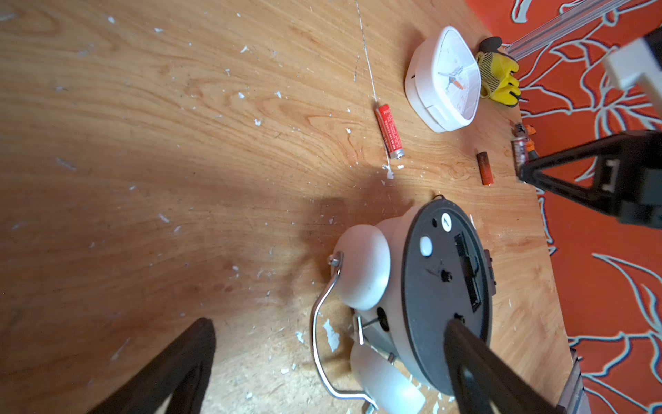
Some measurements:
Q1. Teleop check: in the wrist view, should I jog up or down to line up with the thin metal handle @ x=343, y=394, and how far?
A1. Move 6.6 centimeters down.

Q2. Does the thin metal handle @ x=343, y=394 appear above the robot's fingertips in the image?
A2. No.

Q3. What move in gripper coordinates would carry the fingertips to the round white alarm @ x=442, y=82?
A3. The fingertips will meet the round white alarm @ x=442, y=82 after a gripper-frame move of 11.7 centimeters right, 8.1 centimeters up and 21.7 centimeters forward.

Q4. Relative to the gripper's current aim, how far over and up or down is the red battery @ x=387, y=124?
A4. The move is 4.9 centimeters right and 4.9 centimeters up.

